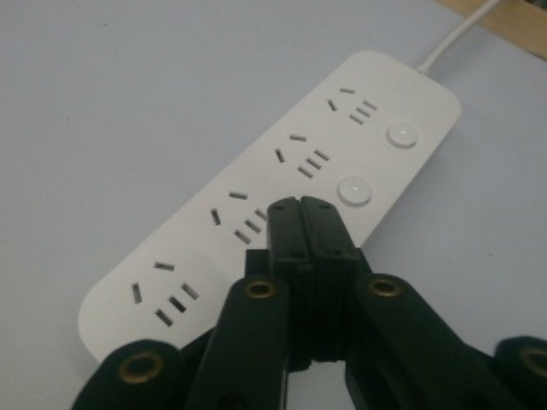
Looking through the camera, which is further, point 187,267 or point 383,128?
point 383,128

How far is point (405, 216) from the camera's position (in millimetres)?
197

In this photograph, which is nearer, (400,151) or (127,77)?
(400,151)

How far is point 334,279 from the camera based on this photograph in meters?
0.08

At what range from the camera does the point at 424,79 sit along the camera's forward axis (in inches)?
7.92

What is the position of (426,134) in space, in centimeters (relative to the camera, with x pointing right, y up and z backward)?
(7.4, 3.4, -18.3)

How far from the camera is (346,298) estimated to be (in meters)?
0.07

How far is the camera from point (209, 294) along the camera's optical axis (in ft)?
0.45

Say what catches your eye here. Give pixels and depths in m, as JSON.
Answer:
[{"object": "strip", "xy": [257, 169], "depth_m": 0.165}]

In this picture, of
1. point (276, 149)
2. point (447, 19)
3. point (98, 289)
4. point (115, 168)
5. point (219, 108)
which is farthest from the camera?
point (447, 19)

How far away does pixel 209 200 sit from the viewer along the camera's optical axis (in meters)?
0.15

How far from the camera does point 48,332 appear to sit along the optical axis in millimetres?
154

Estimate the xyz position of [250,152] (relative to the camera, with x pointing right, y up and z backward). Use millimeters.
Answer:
(-11, 24, -169)

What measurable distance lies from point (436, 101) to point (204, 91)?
13.3 centimetres

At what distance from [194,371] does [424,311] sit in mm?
40

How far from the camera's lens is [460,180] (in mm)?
210

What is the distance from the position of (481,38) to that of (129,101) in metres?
0.25

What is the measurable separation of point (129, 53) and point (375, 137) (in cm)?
17.0
